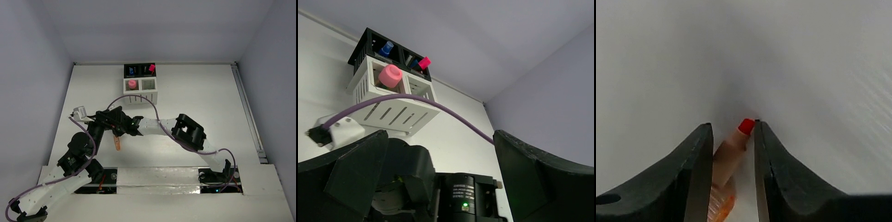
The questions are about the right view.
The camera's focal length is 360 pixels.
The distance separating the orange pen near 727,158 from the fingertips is 1.2 centimetres.
